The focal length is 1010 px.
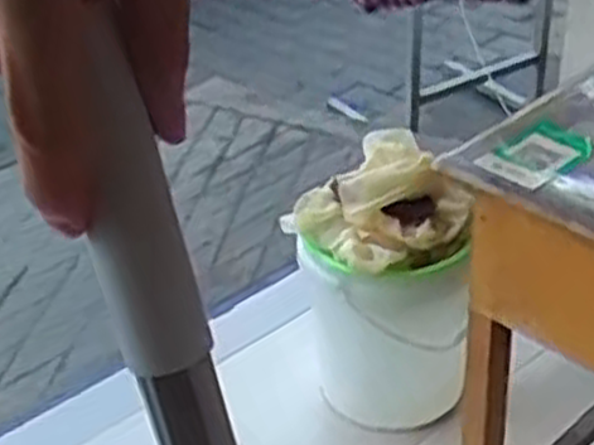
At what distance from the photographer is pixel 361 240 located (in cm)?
157.2

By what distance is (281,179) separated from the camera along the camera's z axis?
281.0 cm

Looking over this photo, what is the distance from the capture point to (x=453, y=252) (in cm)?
163.8

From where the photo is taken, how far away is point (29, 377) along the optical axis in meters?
2.020

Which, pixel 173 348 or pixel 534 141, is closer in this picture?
pixel 173 348

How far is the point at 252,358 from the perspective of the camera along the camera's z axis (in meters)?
1.968

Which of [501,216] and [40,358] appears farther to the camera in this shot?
[40,358]

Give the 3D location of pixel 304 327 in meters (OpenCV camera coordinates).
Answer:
(0.016, 0.216, 2.082)

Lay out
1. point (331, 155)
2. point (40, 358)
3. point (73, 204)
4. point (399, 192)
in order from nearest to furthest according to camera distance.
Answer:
point (73, 204) < point (399, 192) < point (40, 358) < point (331, 155)

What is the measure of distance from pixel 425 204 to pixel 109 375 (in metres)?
0.792

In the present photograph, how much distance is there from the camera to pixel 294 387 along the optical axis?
2068 mm

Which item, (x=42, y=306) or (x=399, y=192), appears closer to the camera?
(x=399, y=192)

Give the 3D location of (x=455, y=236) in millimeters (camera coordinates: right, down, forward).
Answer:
(257, 23, 1640)

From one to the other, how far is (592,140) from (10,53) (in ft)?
3.042

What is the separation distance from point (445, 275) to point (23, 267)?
1.327m

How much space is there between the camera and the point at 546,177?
1.031 metres

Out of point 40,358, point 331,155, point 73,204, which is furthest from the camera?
point 331,155

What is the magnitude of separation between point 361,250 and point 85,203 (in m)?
1.246

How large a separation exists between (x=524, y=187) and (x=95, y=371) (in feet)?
4.089

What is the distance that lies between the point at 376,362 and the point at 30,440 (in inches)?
25.58

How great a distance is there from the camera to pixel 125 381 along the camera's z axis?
194.3 cm

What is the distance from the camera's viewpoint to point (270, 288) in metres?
2.130

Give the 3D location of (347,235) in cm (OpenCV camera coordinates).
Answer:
(8.0, 2.0, 160.7)
